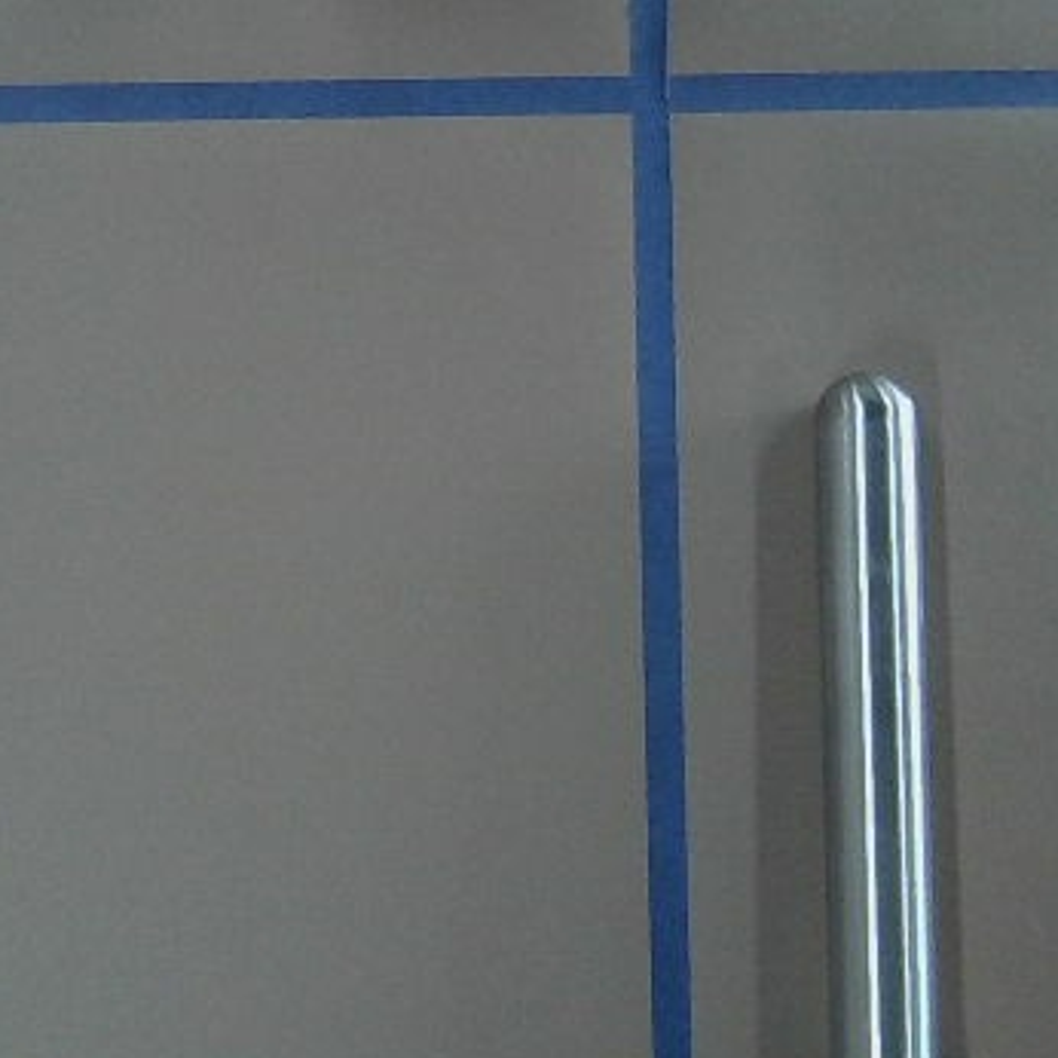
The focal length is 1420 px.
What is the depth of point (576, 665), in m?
0.360
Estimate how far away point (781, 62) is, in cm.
36.6
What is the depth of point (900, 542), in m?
0.347
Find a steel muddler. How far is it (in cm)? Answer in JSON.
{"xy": [869, 778], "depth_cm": 34.6}
